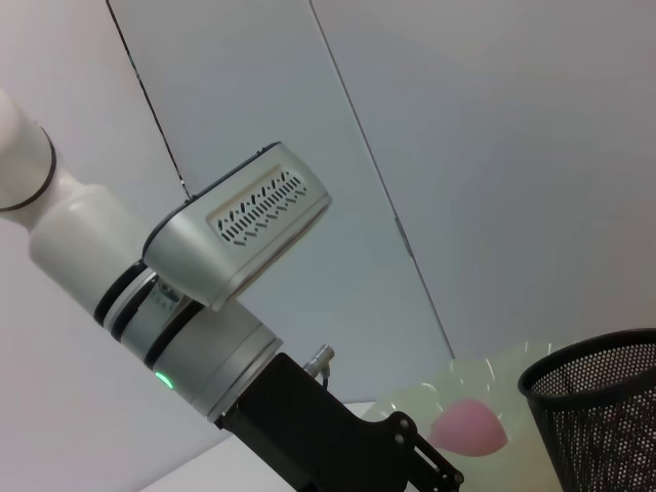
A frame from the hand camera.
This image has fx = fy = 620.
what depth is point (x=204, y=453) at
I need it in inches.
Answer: 35.5 inches
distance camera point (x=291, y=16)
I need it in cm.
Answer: 69.1 centimeters
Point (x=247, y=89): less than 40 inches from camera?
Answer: yep
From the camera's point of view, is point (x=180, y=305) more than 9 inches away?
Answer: yep
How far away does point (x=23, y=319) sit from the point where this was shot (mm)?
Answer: 803 millimeters
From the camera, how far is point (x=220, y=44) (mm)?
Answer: 796 millimeters
